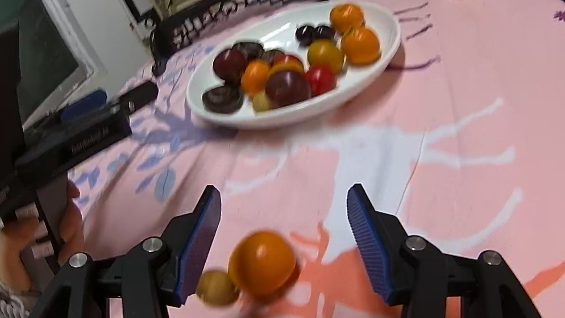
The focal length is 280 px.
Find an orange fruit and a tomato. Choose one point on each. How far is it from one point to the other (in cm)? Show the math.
Orange fruit: pixel (360, 43), depth ~ 25.4 cm
Tomato: pixel (323, 52), depth ~ 25.7 cm
Difference in the image plane ~ 3.8 cm
Depth difference = 25.7 - 25.4 = 0.3 cm
Straight-line distance = sqrt(difference in the image plane**2 + depth difference**2) = sqrt(3.8**2 + 0.3**2) = 3.8 cm
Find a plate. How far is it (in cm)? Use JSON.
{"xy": [276, 31], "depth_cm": 40.1}
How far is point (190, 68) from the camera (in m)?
0.471
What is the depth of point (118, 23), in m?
1.229
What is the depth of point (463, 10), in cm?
30.1
